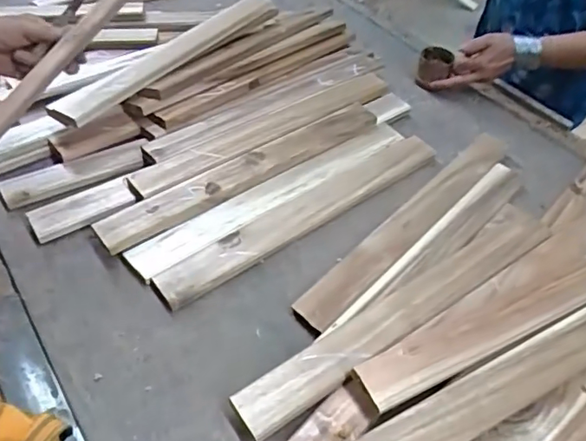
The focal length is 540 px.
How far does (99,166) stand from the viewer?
757 millimetres

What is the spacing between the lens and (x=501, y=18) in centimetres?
103.0

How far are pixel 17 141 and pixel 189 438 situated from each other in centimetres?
50.0

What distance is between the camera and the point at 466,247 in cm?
69.1

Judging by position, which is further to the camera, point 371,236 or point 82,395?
point 371,236

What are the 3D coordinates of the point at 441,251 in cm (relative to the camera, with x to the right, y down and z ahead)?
(19.1, 3.9, 68.9)

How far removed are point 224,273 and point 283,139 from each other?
243 mm

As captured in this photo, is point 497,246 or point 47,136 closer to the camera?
point 497,246

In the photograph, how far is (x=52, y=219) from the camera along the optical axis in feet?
2.208

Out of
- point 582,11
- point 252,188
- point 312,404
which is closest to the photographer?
point 312,404

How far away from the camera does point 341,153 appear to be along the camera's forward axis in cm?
80.6

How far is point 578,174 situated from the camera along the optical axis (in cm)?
81.4

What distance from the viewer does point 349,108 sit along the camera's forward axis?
0.861m

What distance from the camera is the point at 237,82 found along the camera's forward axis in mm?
877

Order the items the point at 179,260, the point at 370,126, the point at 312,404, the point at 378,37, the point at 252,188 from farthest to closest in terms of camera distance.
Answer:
the point at 378,37 → the point at 370,126 → the point at 252,188 → the point at 179,260 → the point at 312,404

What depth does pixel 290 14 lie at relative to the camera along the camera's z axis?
1.071 meters

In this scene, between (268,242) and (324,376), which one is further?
(268,242)

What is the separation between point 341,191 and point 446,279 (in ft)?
0.644

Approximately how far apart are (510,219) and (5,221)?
2.192 ft

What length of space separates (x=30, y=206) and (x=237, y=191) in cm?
27.0

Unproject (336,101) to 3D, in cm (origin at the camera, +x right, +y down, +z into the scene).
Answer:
(7.1, -19.3, 87.0)

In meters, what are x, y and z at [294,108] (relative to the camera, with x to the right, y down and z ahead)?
(0.002, -0.179, 0.855)

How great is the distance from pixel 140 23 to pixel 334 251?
0.617 metres
